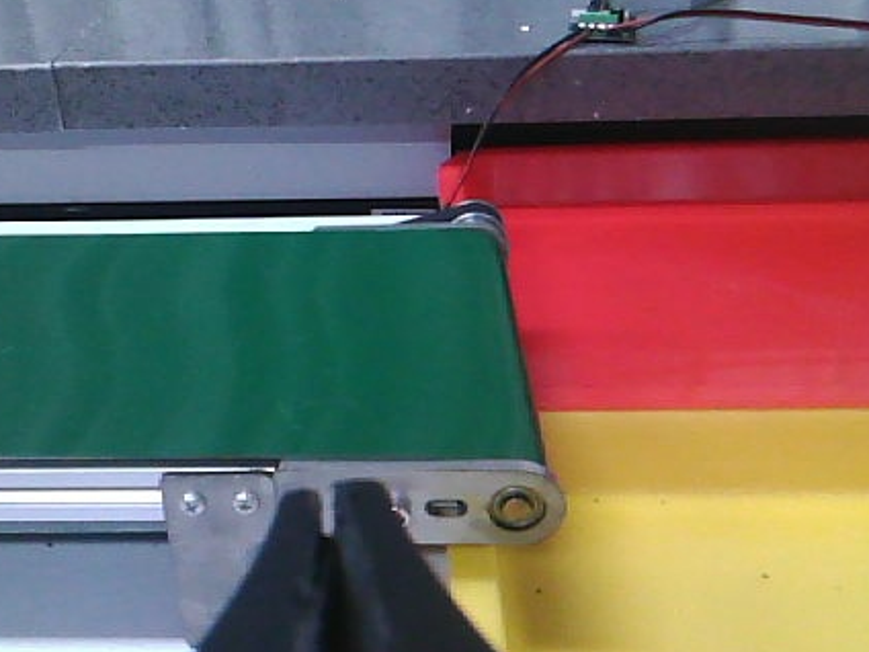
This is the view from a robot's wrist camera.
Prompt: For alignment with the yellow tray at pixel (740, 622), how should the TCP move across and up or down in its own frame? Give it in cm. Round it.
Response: 13 centimeters right and 14 centimeters down.

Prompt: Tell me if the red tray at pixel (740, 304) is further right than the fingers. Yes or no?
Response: Yes.

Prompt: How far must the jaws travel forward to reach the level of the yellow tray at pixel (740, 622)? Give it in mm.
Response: 163 millimeters.

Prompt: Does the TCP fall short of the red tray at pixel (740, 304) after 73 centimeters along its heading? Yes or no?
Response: No.

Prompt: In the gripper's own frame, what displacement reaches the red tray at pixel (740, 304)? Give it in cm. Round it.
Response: 19 centimeters right, 10 centimeters down and 35 centimeters forward.

